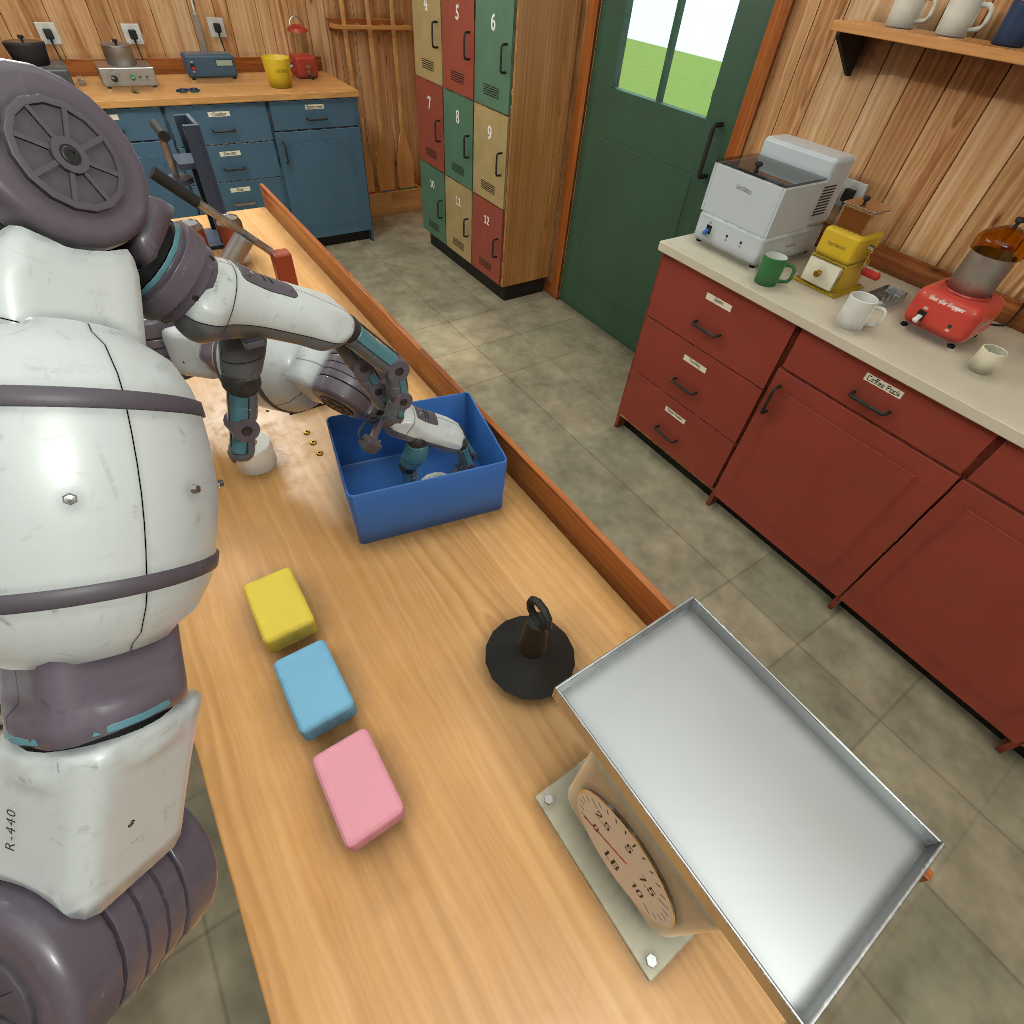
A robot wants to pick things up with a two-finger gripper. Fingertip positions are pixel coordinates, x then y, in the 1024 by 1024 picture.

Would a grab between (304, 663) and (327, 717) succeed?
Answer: No

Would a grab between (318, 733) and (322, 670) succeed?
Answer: No

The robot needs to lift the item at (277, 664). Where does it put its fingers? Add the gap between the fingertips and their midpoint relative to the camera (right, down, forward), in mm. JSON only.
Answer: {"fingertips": [[282, 710], [349, 674]], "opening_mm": 90, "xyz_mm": [-258, 238, 681]}

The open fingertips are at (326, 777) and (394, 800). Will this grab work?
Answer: No

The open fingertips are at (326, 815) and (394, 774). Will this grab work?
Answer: Yes

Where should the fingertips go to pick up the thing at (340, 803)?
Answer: [[322, 813], [394, 767]]

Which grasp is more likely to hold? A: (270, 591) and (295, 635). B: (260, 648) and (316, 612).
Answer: B

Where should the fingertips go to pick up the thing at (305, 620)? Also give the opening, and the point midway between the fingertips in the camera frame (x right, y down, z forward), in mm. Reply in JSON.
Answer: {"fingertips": [[250, 627], [312, 599]], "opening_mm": 90, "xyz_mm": [-336, 148, 753]}

